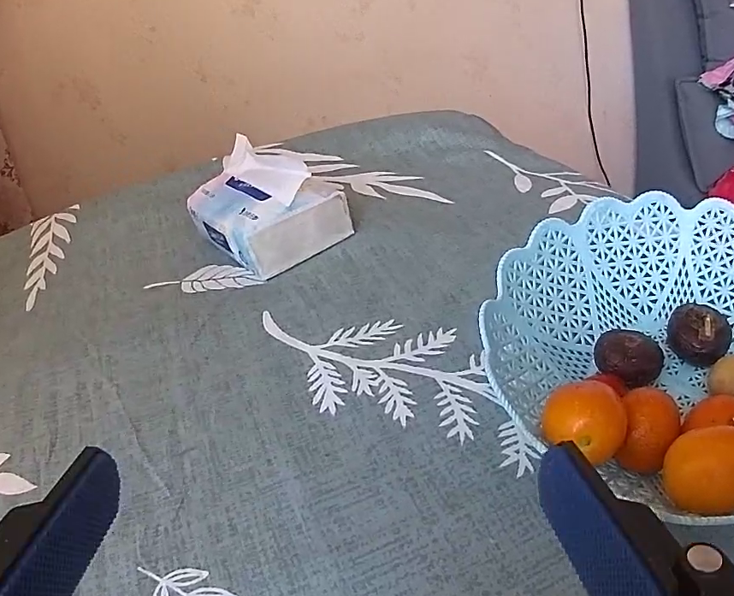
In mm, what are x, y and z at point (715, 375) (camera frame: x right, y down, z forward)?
(179, 39, 224)

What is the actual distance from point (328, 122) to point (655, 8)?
1039 mm

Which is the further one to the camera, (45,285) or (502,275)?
(45,285)

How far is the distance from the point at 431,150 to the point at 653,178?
1.277m

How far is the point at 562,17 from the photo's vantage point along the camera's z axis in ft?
4.071

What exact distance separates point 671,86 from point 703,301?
135.9 cm

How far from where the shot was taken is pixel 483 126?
1.923ft

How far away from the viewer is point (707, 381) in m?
0.242

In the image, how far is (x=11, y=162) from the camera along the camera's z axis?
95.0 centimetres

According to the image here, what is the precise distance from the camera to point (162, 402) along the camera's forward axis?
1.002 feet

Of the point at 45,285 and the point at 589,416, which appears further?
the point at 45,285

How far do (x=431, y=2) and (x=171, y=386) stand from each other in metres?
1.165

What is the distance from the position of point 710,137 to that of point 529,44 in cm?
58.0

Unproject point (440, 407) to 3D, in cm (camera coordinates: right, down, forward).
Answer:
(3.9, 5.8, 27.5)

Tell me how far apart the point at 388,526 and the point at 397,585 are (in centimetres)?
3.0

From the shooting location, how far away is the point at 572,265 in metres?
0.299

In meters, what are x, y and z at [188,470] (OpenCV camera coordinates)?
(-0.095, 0.093, 0.261)

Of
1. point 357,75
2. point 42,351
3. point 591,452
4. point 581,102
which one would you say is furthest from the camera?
point 581,102

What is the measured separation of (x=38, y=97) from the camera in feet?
3.137

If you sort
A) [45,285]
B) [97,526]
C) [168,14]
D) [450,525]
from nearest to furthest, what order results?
[97,526]
[450,525]
[45,285]
[168,14]

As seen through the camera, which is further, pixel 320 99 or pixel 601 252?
pixel 320 99

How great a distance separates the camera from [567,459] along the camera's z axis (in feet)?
0.334

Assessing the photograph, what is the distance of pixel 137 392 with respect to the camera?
31.6 centimetres
